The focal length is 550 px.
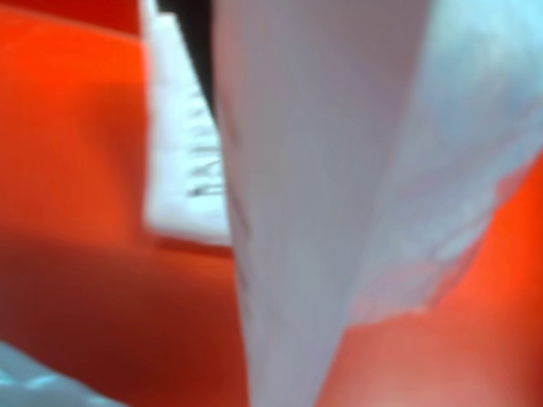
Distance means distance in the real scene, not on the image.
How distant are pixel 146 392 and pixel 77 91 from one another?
108mm

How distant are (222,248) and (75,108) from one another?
73 mm

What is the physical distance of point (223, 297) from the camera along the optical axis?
0.561 ft

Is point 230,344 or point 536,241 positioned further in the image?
point 536,241

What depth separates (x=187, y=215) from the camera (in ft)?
0.586

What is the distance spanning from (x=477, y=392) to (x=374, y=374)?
0.032 m

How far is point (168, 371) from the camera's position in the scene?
15.7 centimetres

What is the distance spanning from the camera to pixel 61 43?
0.675 ft

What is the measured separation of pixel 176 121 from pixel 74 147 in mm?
37

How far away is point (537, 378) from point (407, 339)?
0.137 feet

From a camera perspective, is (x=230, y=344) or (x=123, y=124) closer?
(x=230, y=344)

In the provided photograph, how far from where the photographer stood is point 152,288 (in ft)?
0.554

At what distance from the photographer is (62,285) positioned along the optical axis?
0.165 meters

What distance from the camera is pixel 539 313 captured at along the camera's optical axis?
0.184 meters

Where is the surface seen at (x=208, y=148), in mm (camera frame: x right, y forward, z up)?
(-21, 183, 18)

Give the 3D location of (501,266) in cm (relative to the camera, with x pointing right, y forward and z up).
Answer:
(7.9, 19.2, -2.2)

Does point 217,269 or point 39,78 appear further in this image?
point 39,78

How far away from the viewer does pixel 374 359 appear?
16.9 centimetres

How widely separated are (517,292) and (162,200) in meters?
0.122

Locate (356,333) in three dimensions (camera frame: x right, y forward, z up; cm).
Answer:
(2.6, 16.8, -3.9)

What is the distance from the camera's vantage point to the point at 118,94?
0.657ft
